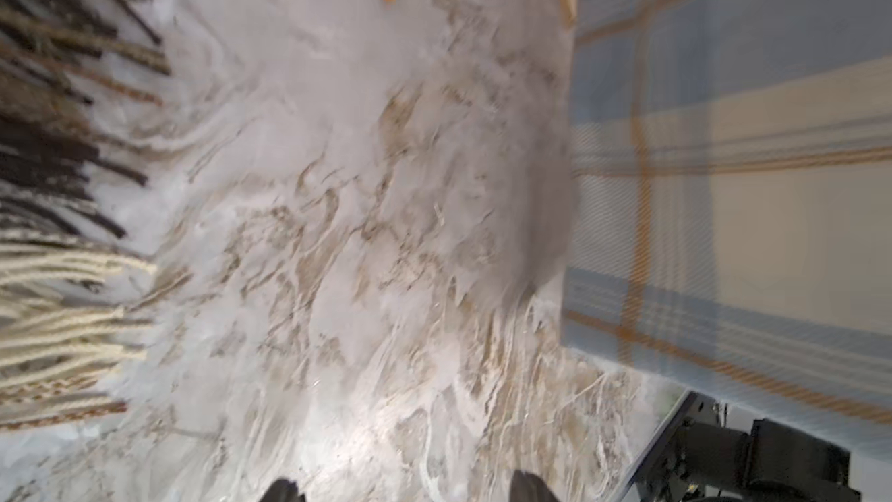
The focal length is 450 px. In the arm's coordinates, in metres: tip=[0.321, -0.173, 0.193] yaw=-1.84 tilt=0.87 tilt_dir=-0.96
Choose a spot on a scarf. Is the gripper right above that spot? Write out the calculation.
Scarf: pixel (779, 173)
Going straight down, the gripper lands at: (210, 395)
Gap right in the picture: about 0.187 m
Gap up in the picture: about 0.095 m
Picture right, in the arm's axes = (cos(yaw), sin(yaw)) = (cos(-1.84), sin(-1.84)) = (-0.266, -0.964)
Picture up, in the arm's axes = (-sin(yaw), cos(yaw)) = (0.964, -0.266)
Move = gap right * picture right + gap up * picture up = 0.187 * (-0.266, -0.964) + 0.095 * (0.964, -0.266) = (0.042, -0.206) m
Goal = tip + move = (0.321, -0.173) + (0.042, -0.206) = (0.363, -0.379) m
Distance to move = sqrt(0.042^2 + (-0.206)^2) = 0.210 m
Lined up (within 0.02 m)? 0.210 >= 0.02, so no
